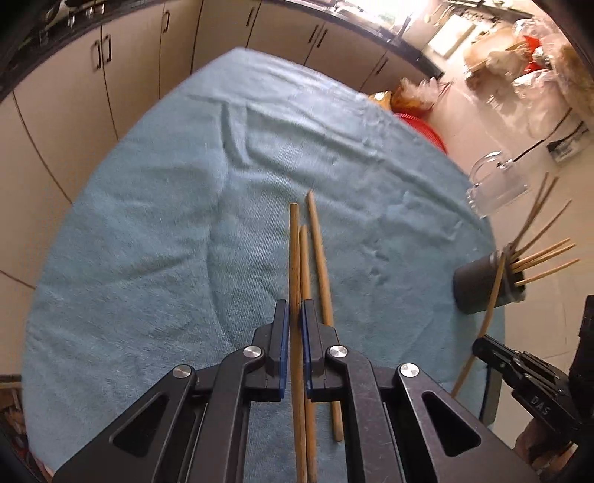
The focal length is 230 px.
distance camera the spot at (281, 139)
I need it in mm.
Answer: 248 millimeters.
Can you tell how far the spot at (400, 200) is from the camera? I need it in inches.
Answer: 11.2 inches.
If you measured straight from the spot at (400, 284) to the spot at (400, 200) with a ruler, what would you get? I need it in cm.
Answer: 12.2 centimeters.
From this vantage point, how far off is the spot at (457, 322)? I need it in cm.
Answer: 25.0 centimeters.
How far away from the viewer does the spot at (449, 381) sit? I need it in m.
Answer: 0.210 meters.
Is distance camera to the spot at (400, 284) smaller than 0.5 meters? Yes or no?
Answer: Yes.
